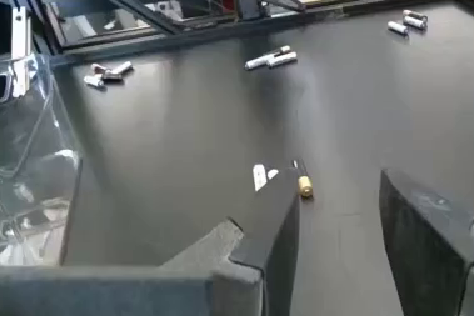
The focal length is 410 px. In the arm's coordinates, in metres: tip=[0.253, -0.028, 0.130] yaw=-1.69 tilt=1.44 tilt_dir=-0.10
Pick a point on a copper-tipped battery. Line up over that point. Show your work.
Copper-tipped battery: at (305, 177)
Where the gripper would land: below the picture
Error right in the picture ≈ -0.020 m
Error up in the picture ≈ 0.185 m
Picture right, in the arm's axes = (cos(yaw), sin(yaw)) = (cos(-1.69), sin(-1.69)) = (-0.119, -0.993)
Picture up, in the arm's axes = (-sin(yaw), cos(yaw)) = (0.993, -0.119)
Move = error right · picture right + error up · picture up = -0.020 · (-0.119, -0.993) + 0.185 · (0.993, -0.119) = (0.186, -0.002) m
Target = tip + move = (0.253, -0.028) + (0.186, -0.002) = (0.439, -0.030) m
Length of the move = √(0.186² + (-0.002)²) = 0.186 m
Lined up before moving (within 0.02 m)? 0.186 ≥ 0.02, so no
